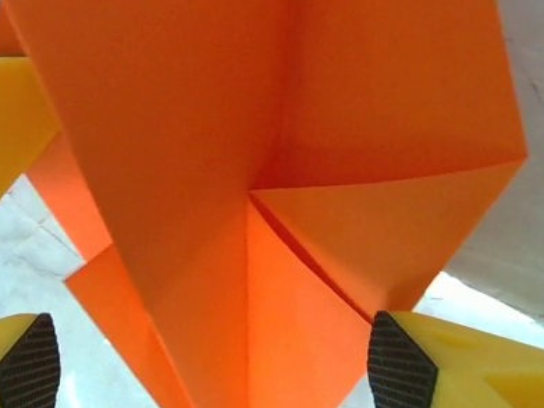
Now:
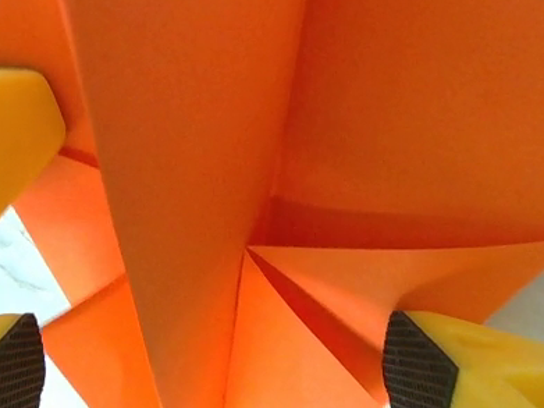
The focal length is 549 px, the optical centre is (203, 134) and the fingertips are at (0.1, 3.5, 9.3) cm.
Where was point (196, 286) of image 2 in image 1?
[191, 241]
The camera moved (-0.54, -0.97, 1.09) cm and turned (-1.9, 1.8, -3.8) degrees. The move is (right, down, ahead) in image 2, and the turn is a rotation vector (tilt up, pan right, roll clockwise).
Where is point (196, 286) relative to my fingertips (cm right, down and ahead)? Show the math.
In image 1: (191, 241)
Lens distortion: small
Without the rotation = (191, 241) rotated by (1.9, -1.8, 3.8) degrees = (167, 221)
Disparity in y = 221 − 286 = -65 px
Pixels from centre = 221 − 134 = 87 px
Depth = (focal length × move down − pixels from centre × move ahead) ÷ disparity = (549 × (-0.97) − 87 × 1.09) ÷ (-65) = (-532.53 − 94.83) ÷ (-65) = -627.36 ÷ (-65) = 9.7 cm
Right of the camera = (x − centre x) × depth ÷ focal length = (196 − 203) × 9.7 ÷ 549 = -0.1 cm
Down from the camera = (y − centre y) × depth ÷ focal length = (286 − 134) × 9.7 ÷ 549 = 2.7 cm
From the fingertips = (right, down, depth) − fingertips = (-0.1, 2.7, 9.7) − (0.1, 3.5, 9.3) = (-0.2, -0.8, 0.4) cm
If I closed now, would that point be between the fingertips? maybe
